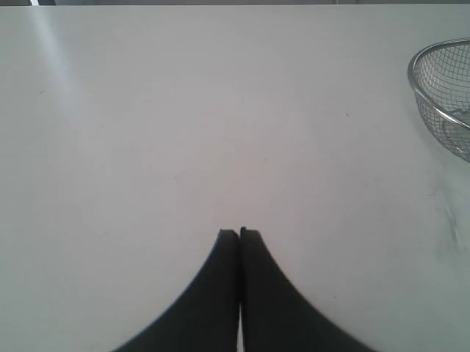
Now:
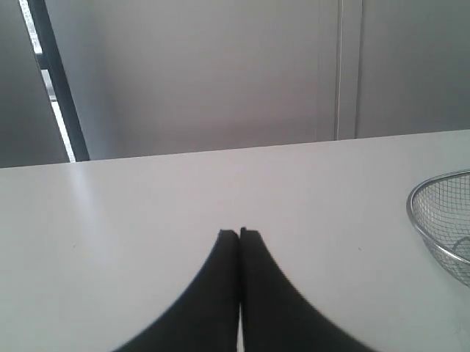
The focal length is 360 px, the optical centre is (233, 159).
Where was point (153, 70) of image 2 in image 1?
out of view
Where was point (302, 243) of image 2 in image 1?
[288, 106]
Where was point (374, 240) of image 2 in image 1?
[364, 106]
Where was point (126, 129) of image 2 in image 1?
out of view
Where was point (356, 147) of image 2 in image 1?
[358, 12]
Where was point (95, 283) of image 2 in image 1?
[65, 130]
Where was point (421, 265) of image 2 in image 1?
[409, 132]
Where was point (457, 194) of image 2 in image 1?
[461, 64]
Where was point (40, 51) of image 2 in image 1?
out of view
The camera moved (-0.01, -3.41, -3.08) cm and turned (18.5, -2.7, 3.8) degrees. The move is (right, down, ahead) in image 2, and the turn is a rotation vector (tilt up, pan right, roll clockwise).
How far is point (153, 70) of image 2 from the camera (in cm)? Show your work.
Same point in image 1: out of view, so can't triangulate
Depth: about 95.2 cm
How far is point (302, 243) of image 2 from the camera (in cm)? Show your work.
Same point in image 1: (288, 106)
Lens distortion: small
Corrected for the turn = (288, 106) rotated by (-18.5, 2.7, -3.8) degrees = (306, 219)
Shift in y = 219 - 243 = -24 px
Pixels from centre = 219 - 159 = 60 px
Depth = (focal length * move down - pixels from centre * move ahead) / shift = (360 * (-3.41) - 60 * (-3.08)) / (-24) = (-1227.6 - (-184.8)) / (-24) = -1042.8 / (-24) = 43.4 cm
